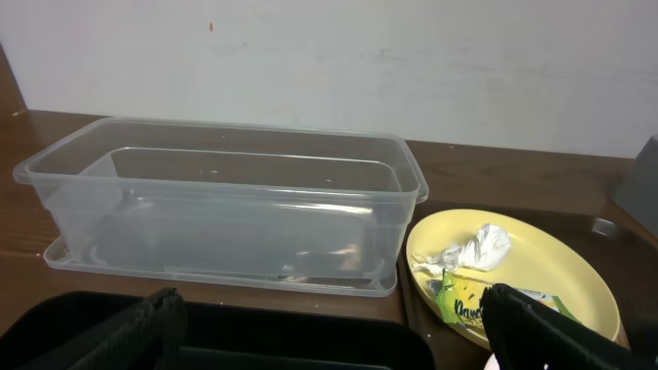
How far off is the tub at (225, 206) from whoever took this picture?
264 millimeters

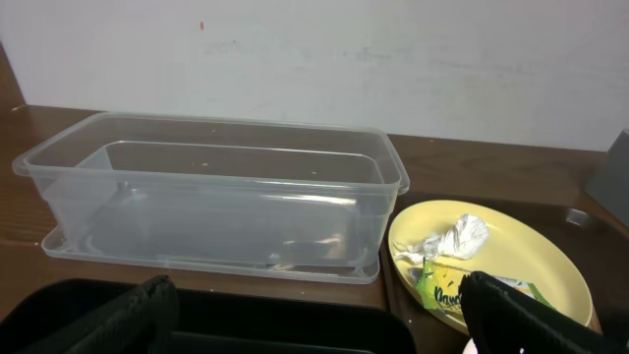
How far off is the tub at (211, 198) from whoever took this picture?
265 millimeters

